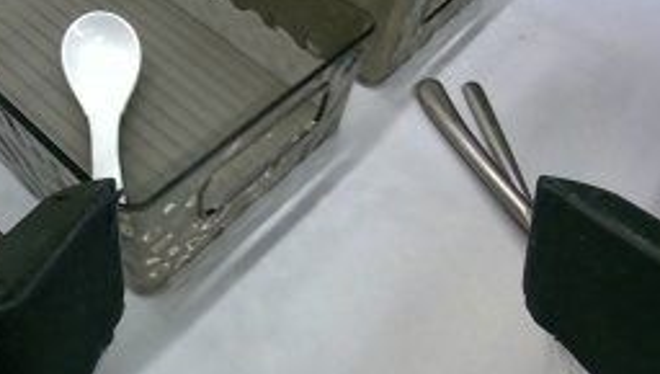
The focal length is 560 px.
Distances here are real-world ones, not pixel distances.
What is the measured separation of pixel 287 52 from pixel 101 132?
4.44 inches

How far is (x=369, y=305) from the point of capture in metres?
0.268

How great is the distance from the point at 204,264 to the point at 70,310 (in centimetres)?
19.0

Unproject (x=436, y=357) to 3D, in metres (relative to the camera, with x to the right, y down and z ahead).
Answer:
(0.048, 0.077, 0.261)

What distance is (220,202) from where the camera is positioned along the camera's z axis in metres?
0.242

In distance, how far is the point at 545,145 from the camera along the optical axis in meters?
0.348

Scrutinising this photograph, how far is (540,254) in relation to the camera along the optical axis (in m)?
0.097

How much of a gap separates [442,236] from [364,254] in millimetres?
44

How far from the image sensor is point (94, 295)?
0.267 feet

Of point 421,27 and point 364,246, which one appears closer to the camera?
point 364,246

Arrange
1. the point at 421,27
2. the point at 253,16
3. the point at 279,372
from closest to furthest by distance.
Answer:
the point at 279,372, the point at 253,16, the point at 421,27

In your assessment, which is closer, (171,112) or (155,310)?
(155,310)

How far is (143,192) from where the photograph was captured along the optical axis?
10.80 inches

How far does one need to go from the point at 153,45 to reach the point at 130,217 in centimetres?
17.8

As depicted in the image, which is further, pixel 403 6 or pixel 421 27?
pixel 421 27

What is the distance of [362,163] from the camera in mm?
314

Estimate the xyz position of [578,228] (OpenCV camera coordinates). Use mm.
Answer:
(37, 6, 88)

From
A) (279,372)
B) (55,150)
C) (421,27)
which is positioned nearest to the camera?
(55,150)

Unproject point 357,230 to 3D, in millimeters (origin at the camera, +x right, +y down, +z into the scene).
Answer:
(13, 22, 289)

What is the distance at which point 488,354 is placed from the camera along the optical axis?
26.7 centimetres

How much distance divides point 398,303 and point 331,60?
0.387 ft

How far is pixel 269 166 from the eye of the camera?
0.861ft

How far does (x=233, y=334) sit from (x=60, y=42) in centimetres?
20.5
